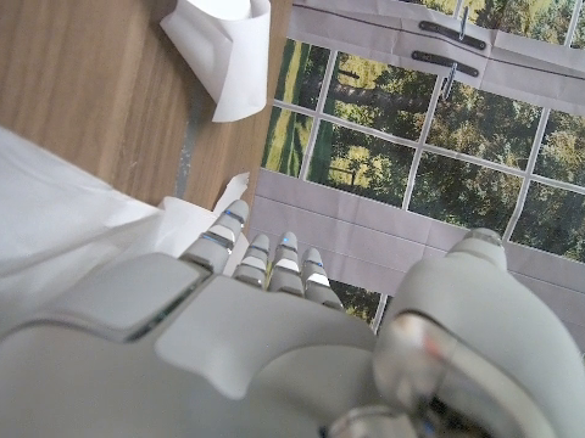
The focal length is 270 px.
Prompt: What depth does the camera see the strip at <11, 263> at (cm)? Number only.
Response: 10.0

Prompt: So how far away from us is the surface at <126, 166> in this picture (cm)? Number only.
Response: 19.2

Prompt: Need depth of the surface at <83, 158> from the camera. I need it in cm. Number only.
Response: 16.2

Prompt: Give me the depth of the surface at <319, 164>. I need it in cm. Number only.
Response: 50.9

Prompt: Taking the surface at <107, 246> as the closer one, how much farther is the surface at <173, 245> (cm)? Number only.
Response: 10.7

